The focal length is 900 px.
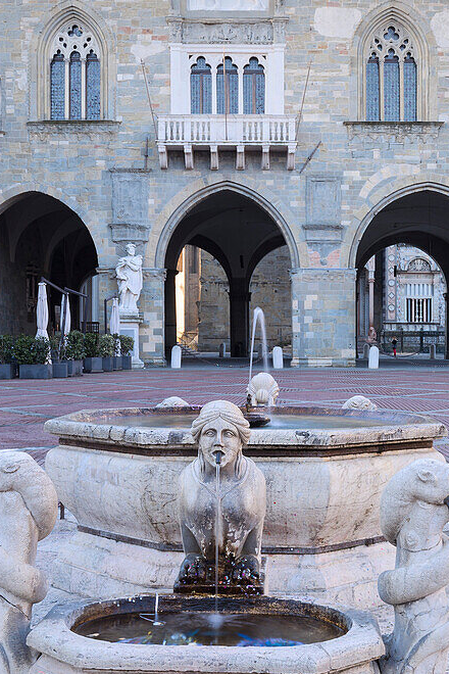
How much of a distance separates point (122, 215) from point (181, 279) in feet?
77.0

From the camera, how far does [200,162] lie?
26.3 m

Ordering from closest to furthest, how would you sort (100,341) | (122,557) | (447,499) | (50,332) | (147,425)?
(447,499) < (122,557) < (147,425) < (100,341) < (50,332)

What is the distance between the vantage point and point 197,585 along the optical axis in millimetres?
3669

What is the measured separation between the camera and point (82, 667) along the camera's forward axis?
2824 millimetres

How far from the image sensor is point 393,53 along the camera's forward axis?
26.5m

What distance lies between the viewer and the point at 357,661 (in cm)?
290

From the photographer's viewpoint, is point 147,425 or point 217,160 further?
point 217,160

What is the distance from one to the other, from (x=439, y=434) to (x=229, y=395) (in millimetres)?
10544

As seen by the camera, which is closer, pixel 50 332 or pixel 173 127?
pixel 173 127

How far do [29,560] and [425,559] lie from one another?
4.79ft

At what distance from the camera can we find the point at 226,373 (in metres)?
24.4

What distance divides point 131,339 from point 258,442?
870 inches

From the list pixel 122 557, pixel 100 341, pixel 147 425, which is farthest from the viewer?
pixel 100 341

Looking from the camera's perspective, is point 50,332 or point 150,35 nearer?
point 150,35

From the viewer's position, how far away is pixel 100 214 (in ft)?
86.5

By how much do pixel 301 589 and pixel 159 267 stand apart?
22469 millimetres

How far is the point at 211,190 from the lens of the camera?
87.0ft

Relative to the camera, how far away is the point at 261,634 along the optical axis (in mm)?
3300

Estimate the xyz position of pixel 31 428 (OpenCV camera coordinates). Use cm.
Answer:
(-244, 115, 1133)

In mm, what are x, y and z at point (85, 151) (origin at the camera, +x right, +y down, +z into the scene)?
(-4097, -5450, 26268)

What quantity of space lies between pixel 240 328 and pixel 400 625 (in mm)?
36335

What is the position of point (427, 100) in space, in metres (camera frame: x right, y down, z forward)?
(5.99, -6.98, 26.29)
